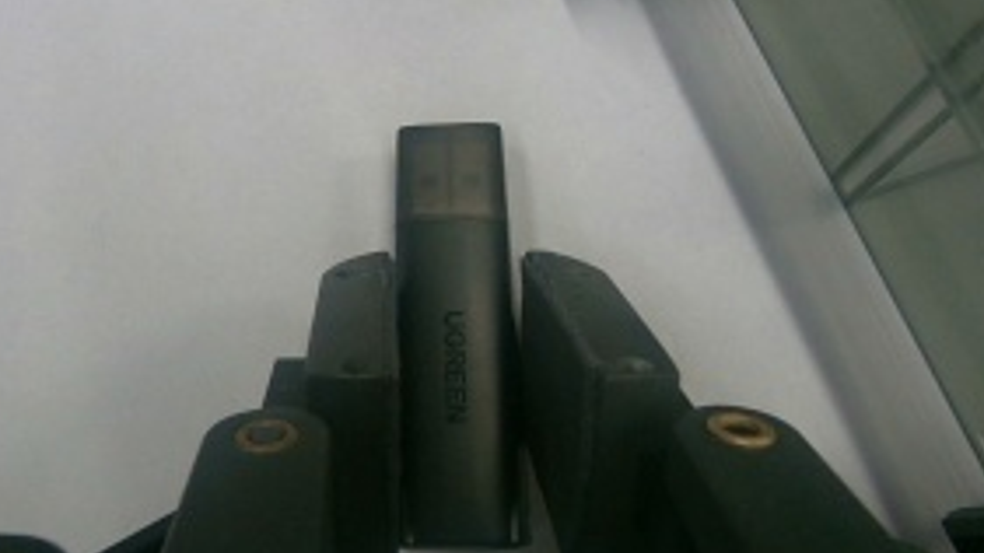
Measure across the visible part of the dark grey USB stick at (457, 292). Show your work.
Actual size ≈ 5.7 cm
Endpoints: (451, 123), (466, 546)
Size in pixels = sqrt((466 - 451)^2 + (546 - 123)^2) = 423 px
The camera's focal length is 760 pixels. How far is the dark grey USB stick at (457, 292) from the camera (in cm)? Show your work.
Depth = focal length * actual size / size in pixels = 760 * 5.7 / 423 = 10.2 cm
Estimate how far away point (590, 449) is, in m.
0.075
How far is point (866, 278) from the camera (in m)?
0.109
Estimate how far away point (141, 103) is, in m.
0.127
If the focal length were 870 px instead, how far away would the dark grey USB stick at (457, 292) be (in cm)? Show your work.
Depth = focal length * actual size / size in pixels = 870 * 5.7 / 423 = 11.7 cm
